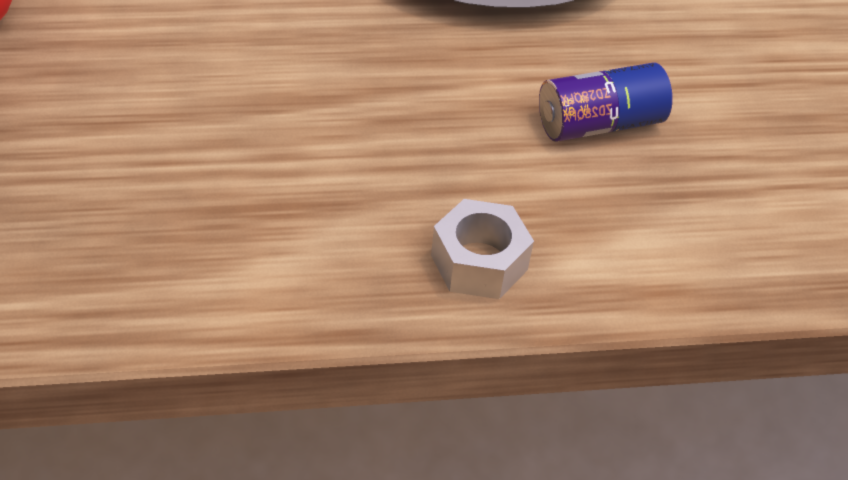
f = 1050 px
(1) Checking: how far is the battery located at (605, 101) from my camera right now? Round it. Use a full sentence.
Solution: The battery located at (605, 101) has a depth from the camera of 43 cm.
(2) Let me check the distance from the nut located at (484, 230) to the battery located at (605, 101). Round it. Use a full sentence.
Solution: The 3D distance between the nut located at (484, 230) and the battery located at (605, 101) comes to 8 cm.
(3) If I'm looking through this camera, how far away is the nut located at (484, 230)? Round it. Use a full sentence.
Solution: The picture puts the nut located at (484, 230) at a depth of 40 cm.
